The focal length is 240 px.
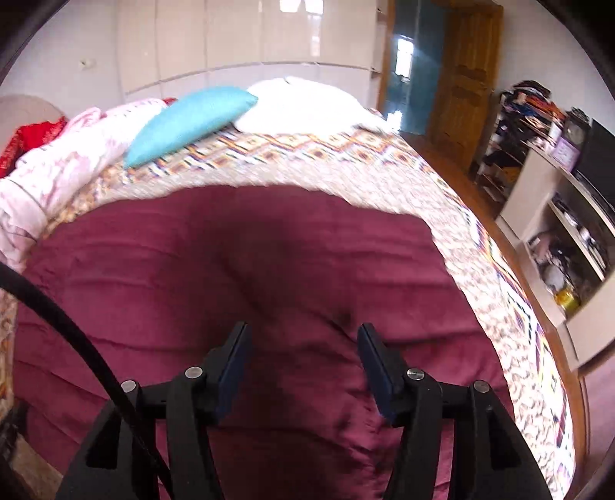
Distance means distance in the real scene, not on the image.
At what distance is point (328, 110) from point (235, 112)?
0.891ft

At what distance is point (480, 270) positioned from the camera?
11.98 inches

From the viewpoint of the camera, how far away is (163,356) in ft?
0.453

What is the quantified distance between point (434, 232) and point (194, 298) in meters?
0.366

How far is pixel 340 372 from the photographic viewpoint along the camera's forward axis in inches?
5.68

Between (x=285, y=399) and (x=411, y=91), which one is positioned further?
(x=411, y=91)

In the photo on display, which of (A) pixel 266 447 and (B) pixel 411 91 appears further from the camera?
(B) pixel 411 91

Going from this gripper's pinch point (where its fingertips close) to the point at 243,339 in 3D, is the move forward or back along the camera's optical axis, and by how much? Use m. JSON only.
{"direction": "back", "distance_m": 0.033}

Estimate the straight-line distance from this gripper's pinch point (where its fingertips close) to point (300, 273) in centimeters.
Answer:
6.3

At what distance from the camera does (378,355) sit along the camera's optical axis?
3.30 inches

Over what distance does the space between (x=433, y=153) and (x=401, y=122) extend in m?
0.739

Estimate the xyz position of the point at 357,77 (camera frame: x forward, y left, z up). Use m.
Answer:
(1.413, -0.430, 1.498)

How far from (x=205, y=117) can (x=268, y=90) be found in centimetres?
20.2

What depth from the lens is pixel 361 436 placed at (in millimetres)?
119

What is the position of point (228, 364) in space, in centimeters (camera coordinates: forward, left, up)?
(7.7, 2.7, -3.6)

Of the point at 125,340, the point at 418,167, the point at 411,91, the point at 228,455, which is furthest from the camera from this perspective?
the point at 411,91

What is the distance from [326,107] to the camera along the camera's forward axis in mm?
580

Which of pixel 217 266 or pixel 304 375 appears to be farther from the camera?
pixel 217 266

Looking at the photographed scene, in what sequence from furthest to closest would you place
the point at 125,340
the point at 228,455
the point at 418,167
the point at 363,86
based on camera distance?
the point at 363,86, the point at 418,167, the point at 125,340, the point at 228,455

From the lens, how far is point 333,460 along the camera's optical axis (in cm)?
10.6

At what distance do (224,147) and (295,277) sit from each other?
1.858 ft

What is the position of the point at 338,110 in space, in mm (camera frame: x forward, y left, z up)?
(590, -103, 463)

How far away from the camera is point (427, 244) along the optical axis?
8.32 inches

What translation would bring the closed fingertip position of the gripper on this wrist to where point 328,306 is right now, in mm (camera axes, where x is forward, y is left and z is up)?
(41, -17, 7)

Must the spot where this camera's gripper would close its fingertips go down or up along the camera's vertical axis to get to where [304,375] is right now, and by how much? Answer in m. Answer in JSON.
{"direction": "down", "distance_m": 0.035}

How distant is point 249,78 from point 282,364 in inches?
77.20

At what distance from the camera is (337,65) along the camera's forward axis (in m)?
1.328
